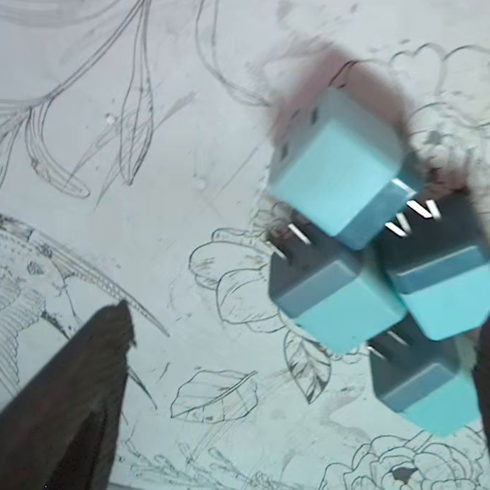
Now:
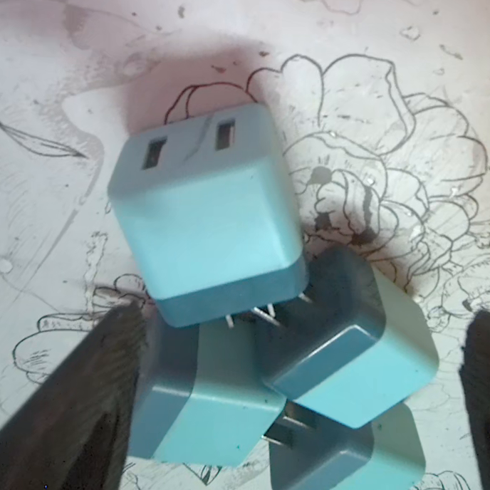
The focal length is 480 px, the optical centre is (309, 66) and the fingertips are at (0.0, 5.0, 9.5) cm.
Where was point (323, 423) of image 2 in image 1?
[418, 340]
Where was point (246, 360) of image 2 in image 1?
[370, 271]
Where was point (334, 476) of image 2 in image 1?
[427, 386]
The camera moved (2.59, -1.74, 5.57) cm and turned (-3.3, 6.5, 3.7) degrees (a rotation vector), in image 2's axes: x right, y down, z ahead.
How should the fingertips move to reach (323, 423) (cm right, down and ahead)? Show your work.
In image 1: (418, 340)
Lens distortion: small
With the camera's turn undone = (418, 340) rotated by (3.3, -6.5, -3.7) degrees = (375, 294)
Shift in y = 294 - 423 = -129 px
Pixels from centre = 294 - 66 = 228 px
Depth = (focal length * move down - pixels from centre * move ahead) / shift = (480 * (-1.74) - 228 * 5.57) / (-129) = (-835.2 - 1269.96) / (-129) = -2105.16 / (-129) = 16.3 cm
Right of the camera ~ 0.5 cm
Down from the camera ~ 11.4 cm
From the fingertips = (right, down, depth) - fingertips = (0.5, 11.4, 16.3) - (0.0, 5.0, 9.5) = (0.5, 6.4, 6.8) cm
Between the fingers? no
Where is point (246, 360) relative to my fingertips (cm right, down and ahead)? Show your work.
In image 1: (370, 271)
Lens distortion: small
With the camera's turn undone = (370, 271) rotated by (3.3, -6.5, -3.7) degrees = (326, 235)
Shift in y = 235 - 360 = -125 px
Pixels from centre = 235 - 66 = 169 px
Depth = (focal length * move down - pixels from centre * move ahead) / shift = (480 * (-1.74) - 169 * 5.57) / (-125) = (-835.2 - 941.33) / (-125) = -1776.53 / (-125) = 14.2 cm
Right of the camera ~ -1.8 cm
Down from the camera ~ 8.2 cm
From the fingertips = (right, down, depth) - fingertips = (-1.8, 8.2, 14.2) - (0.0, 5.0, 9.5) = (-1.8, 3.2, 4.7) cm
Between the fingers? no
